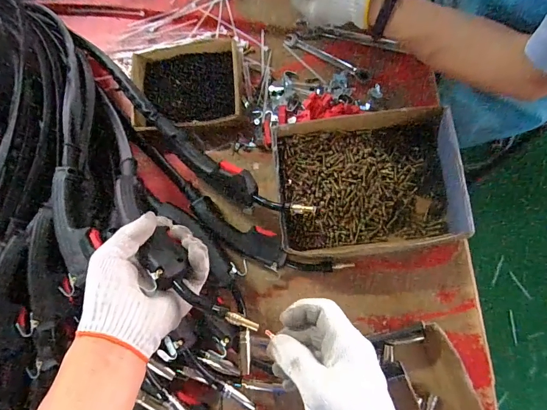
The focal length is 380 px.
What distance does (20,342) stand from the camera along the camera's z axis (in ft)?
1.614

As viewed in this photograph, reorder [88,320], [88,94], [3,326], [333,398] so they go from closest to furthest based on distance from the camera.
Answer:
[333,398] < [88,320] < [3,326] < [88,94]

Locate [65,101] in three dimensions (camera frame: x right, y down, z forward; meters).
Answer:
(-0.309, -0.154, 0.559)

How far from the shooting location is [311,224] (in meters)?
0.563

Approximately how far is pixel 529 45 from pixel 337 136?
25.6 cm

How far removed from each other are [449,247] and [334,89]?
0.976 ft

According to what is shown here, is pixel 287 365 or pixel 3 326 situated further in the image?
pixel 3 326

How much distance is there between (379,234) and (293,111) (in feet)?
0.760

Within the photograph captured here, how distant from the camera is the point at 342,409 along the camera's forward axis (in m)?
0.303

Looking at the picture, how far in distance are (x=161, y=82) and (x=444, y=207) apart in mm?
494

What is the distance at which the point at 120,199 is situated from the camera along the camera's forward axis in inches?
17.17

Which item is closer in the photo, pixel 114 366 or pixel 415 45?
pixel 114 366

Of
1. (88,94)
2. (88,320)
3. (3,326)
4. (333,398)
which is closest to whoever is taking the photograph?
(333,398)

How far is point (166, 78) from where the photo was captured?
0.632 meters

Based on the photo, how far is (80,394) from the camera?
0.999ft

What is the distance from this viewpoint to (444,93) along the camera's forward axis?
0.628m

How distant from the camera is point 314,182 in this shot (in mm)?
568

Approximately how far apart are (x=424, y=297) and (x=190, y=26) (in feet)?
1.930

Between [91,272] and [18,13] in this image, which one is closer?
[91,272]

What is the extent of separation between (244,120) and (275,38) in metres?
0.164

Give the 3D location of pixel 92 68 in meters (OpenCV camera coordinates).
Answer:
(-0.316, -0.238, 0.655)

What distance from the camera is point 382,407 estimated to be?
1.064 feet

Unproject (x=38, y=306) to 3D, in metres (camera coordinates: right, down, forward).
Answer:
(-0.307, 0.133, 0.491)
